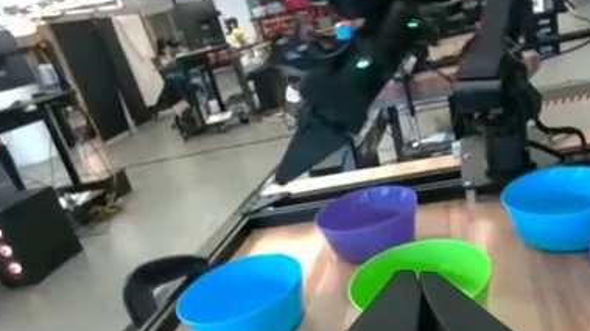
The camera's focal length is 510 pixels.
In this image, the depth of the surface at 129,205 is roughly 178.6 in.
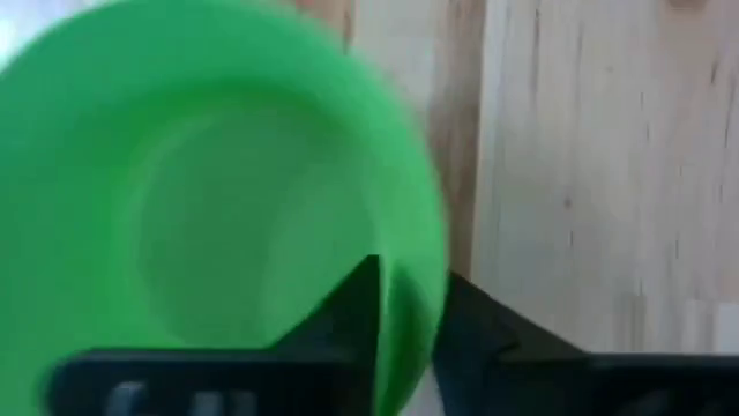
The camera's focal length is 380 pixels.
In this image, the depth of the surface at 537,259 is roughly 4.9 in.
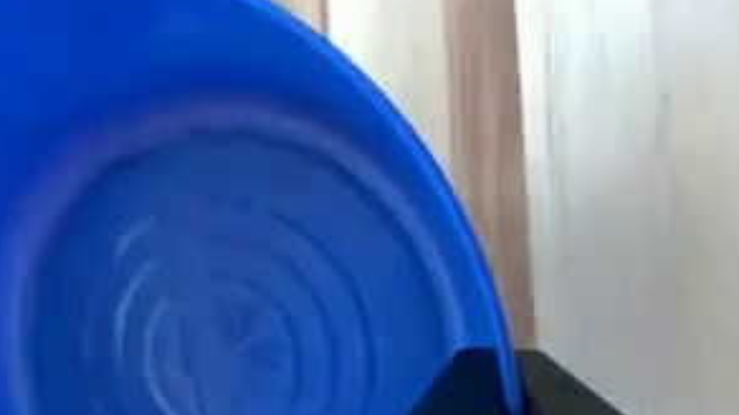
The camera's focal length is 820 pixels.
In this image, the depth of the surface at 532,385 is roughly 3.6 in.
